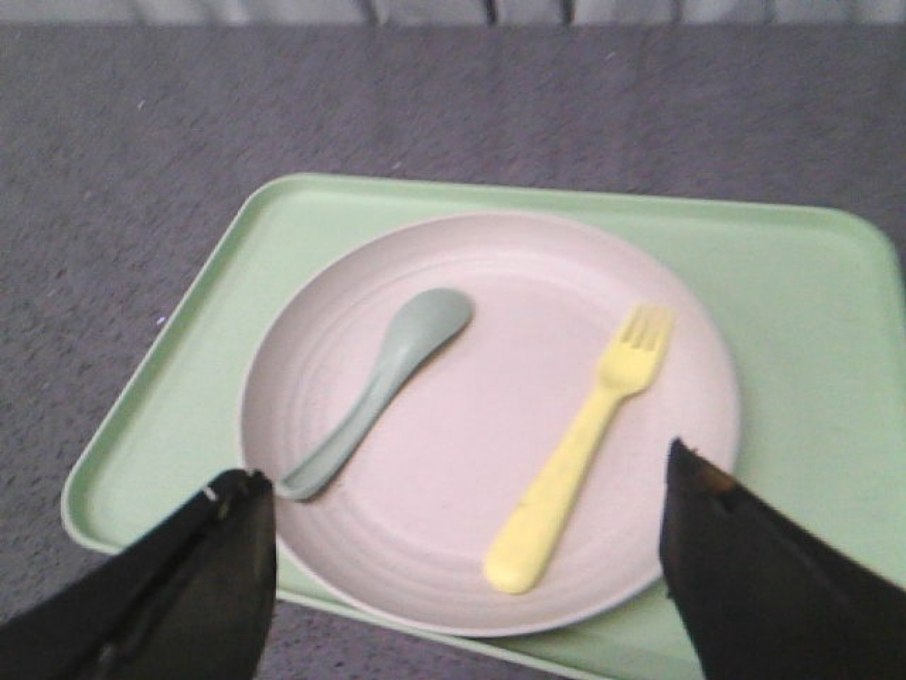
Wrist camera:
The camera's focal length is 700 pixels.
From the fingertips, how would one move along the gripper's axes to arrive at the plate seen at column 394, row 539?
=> Left: 28 mm; down: 125 mm; forward: 155 mm
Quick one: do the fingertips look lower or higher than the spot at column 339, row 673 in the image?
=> Higher
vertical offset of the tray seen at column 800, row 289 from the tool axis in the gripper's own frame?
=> Down: 40 mm
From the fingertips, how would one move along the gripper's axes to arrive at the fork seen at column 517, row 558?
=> Right: 24 mm; down: 119 mm; forward: 136 mm
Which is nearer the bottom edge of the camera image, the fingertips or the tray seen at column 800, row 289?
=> The fingertips
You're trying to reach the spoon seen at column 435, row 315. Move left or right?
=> Left
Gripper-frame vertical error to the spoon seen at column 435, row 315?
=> Down: 53 mm
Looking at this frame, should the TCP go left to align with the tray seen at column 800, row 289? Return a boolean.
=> False
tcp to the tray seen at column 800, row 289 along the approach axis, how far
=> 250 mm
